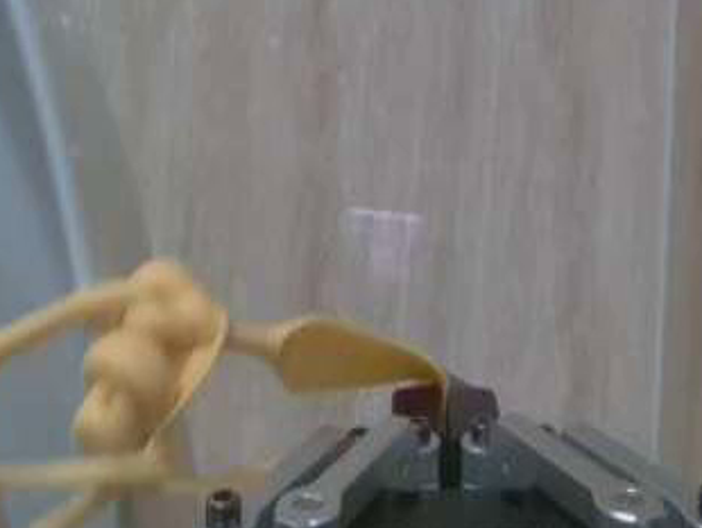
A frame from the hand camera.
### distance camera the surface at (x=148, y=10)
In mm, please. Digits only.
594

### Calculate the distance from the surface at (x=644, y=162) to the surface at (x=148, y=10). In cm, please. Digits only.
43.1

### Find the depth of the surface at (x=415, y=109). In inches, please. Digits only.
24.3

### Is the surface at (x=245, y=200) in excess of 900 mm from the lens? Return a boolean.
False

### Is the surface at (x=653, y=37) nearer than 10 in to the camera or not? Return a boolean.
False

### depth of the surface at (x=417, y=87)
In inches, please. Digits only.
24.3

